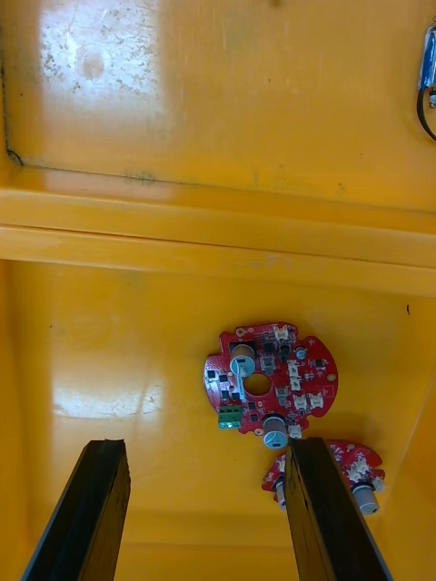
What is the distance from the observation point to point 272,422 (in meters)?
0.25

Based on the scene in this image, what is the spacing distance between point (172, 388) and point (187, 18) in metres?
0.23

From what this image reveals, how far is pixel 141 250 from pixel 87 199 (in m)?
0.03

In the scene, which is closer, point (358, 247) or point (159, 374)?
point (358, 247)

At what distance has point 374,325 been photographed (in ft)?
0.81

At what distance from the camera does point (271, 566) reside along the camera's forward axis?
0.32 metres

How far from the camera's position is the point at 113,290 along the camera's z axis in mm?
230

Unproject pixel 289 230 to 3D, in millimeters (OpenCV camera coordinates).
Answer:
(35, -22, 155)

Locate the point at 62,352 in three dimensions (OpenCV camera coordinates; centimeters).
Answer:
(-10.1, 4.9, 24.4)

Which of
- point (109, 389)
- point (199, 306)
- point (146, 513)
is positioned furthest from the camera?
point (146, 513)

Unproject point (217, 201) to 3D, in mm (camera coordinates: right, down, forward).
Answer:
(4, -41, 181)

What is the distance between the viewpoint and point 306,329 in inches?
9.64

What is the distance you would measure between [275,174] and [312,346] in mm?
113

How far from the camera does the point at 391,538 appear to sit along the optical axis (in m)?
0.30

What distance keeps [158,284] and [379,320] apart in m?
0.15

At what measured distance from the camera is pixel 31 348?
0.796 feet

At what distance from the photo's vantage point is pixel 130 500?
0.29 metres

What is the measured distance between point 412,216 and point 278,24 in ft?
0.43

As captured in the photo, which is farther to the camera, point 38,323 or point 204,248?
point 38,323

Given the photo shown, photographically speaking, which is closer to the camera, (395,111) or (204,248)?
(204,248)

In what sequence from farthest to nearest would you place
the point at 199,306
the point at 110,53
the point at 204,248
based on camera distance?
the point at 199,306, the point at 110,53, the point at 204,248

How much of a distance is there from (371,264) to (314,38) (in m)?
0.12

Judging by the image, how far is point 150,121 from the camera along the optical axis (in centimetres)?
19.8
